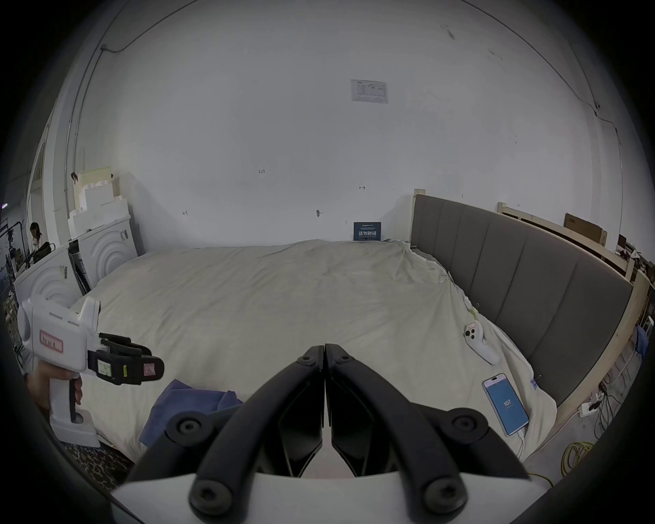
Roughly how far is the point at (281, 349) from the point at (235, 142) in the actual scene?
around 120.5 centimetres
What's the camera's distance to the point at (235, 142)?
around 97.8 centimetres
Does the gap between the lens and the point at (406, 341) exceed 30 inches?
nope
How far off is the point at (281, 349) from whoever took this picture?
around 43.2 centimetres
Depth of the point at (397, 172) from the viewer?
around 106.7 centimetres
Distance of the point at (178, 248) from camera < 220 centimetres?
yep
